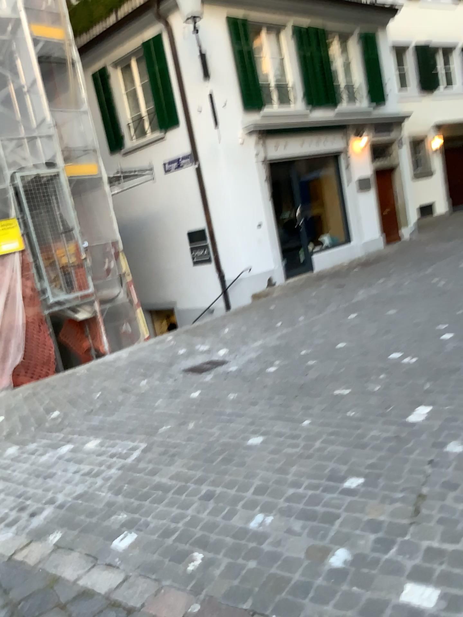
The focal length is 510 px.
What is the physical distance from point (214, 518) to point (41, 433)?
90.8 inches

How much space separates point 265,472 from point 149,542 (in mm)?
728

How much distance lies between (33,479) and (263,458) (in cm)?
157

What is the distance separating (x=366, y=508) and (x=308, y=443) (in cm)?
77

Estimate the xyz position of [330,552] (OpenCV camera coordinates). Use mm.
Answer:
(403, 1010, 2066)

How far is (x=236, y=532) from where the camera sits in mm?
2336

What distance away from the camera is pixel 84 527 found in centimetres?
266

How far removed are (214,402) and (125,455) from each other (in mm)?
929

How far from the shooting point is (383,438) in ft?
9.57

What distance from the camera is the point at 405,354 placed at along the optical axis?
14.2 ft

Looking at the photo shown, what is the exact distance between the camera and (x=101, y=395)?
4.92 meters

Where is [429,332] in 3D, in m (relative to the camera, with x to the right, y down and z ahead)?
(1.84, 0.29, 4.75)

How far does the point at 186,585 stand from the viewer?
82.0 inches

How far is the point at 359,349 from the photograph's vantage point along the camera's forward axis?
473 centimetres

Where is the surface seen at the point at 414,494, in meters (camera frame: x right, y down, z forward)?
(0.84, 0.88, 2.33)

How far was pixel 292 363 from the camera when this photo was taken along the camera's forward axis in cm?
477

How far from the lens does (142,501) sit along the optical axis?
9.22ft
